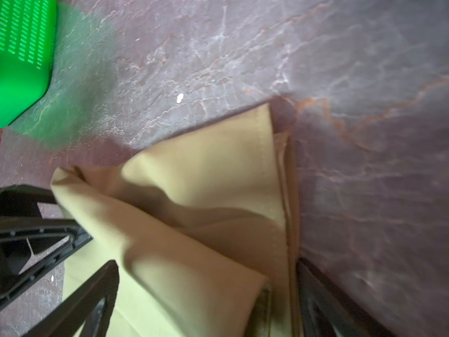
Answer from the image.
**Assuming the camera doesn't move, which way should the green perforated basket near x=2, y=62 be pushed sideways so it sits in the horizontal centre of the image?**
right

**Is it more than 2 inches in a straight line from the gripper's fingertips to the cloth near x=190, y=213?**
no

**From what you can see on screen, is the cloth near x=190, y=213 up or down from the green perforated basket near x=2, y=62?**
down

